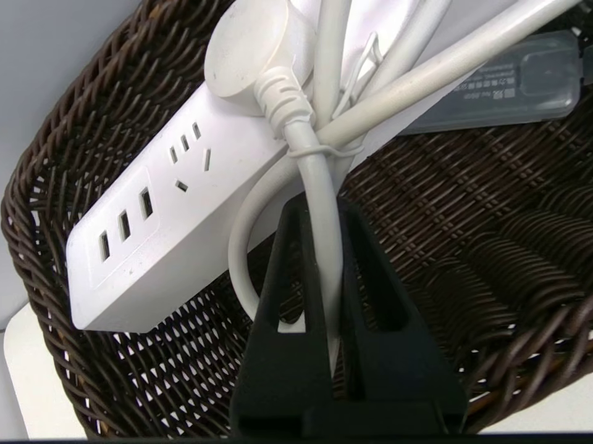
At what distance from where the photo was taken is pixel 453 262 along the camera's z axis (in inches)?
7.74

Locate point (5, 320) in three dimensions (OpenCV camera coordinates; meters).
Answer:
(-0.277, 0.095, 0.370)

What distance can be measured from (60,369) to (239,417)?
0.155 m

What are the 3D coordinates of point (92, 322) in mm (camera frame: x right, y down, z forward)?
(-79, 39, 152)

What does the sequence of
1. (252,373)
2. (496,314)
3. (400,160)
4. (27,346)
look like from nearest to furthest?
1. (252,373)
2. (496,314)
3. (400,160)
4. (27,346)

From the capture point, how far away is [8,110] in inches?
7.22

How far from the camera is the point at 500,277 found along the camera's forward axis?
153 millimetres

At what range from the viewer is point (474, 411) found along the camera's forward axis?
0.367 feet

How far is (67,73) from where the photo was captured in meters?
0.182

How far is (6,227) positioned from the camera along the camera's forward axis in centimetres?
19.6

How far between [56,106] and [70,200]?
0.170ft

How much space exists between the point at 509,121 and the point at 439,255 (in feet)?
0.237

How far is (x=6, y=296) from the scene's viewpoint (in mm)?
333

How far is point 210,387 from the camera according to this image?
21.2 centimetres

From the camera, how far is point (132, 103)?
193 millimetres

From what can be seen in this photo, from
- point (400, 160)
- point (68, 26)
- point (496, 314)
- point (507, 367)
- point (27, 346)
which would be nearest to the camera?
point (507, 367)

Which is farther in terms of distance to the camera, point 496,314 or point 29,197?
point 29,197

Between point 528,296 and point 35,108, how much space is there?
0.739 feet

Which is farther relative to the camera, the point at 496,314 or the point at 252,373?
the point at 496,314

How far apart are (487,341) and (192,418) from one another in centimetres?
14.5

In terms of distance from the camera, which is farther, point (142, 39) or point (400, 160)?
point (400, 160)

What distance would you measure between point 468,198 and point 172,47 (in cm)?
16.0

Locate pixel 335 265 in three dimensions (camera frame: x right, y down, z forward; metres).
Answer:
(0.009, 0.010, 0.096)
